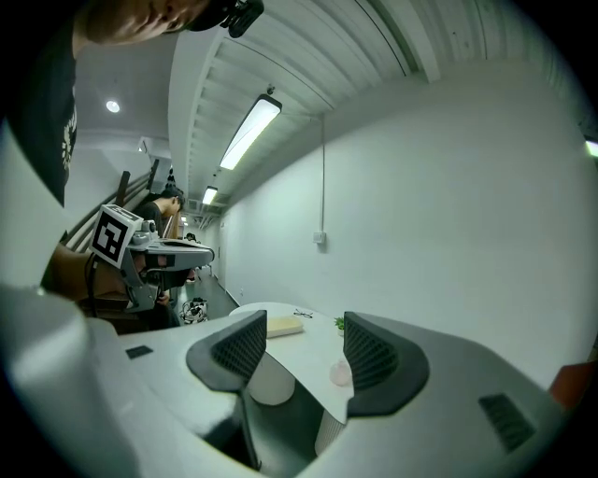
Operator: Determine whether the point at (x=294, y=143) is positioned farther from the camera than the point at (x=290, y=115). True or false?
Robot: True
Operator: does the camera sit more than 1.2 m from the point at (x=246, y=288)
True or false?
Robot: True
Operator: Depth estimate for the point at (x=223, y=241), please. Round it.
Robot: Approx. 3.4 m
